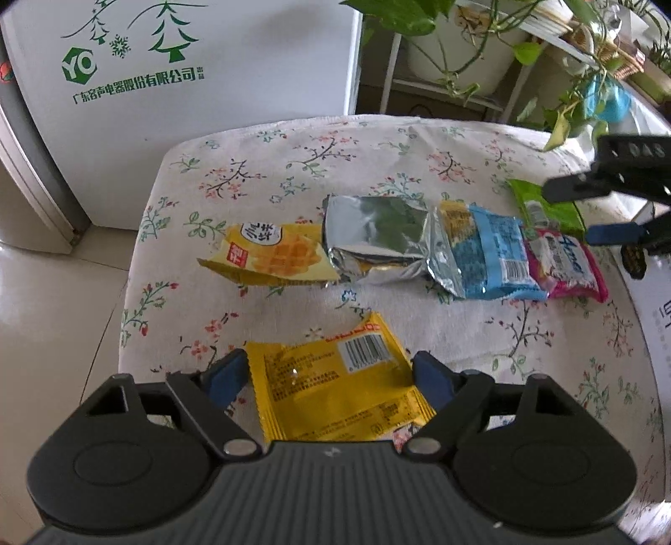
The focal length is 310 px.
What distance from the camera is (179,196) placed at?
22.3 cm

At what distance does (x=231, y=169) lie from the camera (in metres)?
0.244

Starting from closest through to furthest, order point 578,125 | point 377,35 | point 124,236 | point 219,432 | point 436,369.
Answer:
point 219,432, point 436,369, point 578,125, point 377,35, point 124,236

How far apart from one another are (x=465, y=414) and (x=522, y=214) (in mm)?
227

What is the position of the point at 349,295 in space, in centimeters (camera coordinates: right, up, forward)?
(1.0, -0.8, 18.1)

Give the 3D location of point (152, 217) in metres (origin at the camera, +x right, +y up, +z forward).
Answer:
(-0.139, 0.049, 0.210)

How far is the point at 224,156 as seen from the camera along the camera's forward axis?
255 mm

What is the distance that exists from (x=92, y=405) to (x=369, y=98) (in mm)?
603

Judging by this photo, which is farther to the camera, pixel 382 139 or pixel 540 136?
pixel 540 136

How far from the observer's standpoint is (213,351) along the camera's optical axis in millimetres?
157

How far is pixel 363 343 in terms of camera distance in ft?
0.444

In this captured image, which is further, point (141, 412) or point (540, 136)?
point (540, 136)

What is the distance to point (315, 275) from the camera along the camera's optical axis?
6.16 inches

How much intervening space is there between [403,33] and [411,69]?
39.2 centimetres

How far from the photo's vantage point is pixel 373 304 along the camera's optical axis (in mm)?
179

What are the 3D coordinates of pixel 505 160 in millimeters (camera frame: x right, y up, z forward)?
(189, 132, 285)

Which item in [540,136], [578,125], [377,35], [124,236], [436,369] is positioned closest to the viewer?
[436,369]

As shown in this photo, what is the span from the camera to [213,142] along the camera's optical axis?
0.268 metres

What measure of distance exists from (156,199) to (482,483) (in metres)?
0.269

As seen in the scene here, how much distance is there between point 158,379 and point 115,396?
0.080 m

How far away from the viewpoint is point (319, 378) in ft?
0.398

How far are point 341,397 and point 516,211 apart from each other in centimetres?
22.7

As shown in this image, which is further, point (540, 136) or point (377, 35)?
point (377, 35)
